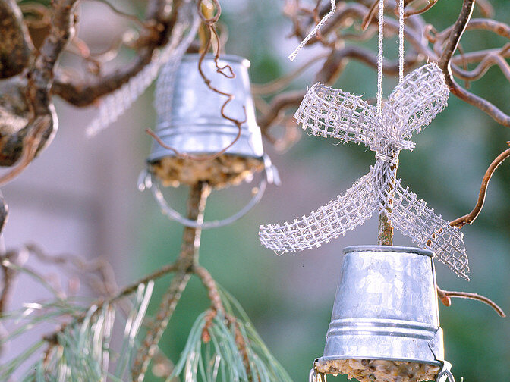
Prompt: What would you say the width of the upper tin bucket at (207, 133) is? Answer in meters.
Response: 0.062 m

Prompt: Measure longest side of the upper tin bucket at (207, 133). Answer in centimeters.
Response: 10.0 cm end to end.

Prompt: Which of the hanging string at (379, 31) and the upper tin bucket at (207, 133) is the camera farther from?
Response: The upper tin bucket is further away.

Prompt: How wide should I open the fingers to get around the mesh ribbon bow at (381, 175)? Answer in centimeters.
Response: 9.4 cm or so.

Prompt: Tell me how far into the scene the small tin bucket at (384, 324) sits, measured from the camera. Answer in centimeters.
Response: About 61.9 cm.

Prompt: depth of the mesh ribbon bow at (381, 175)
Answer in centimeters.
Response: The depth is 65.0 cm.

